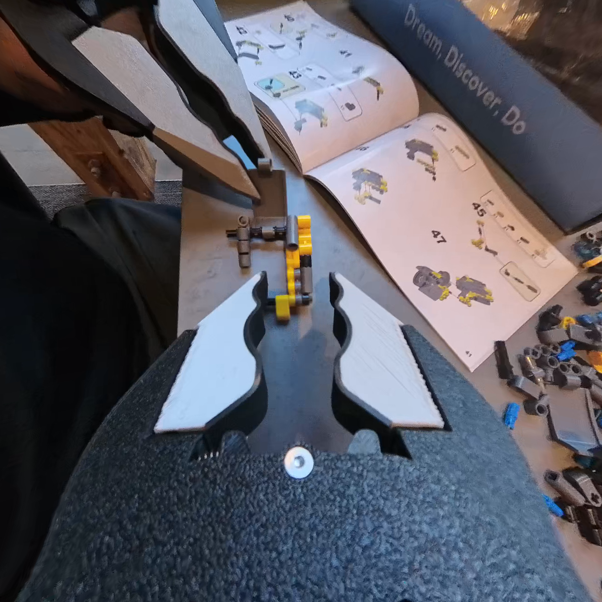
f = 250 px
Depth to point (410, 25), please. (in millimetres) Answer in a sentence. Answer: Seen from the camera, point (410, 25) lies at a depth of 224 millimetres.
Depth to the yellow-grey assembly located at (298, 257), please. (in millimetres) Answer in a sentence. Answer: Seen from the camera, the yellow-grey assembly located at (298, 257) lies at a depth of 159 millimetres.
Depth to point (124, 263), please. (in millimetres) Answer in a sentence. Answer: Seen from the camera, point (124, 263) lies at a depth of 262 millimetres.
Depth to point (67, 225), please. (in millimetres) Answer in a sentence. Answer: Seen from the camera, point (67, 225) lies at a depth of 268 millimetres.
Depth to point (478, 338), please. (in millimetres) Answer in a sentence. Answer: Seen from the camera, point (478, 338) lies at a depth of 167 millimetres.
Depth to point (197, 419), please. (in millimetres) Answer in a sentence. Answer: Seen from the camera, point (197, 419) lies at a depth of 64 millimetres.
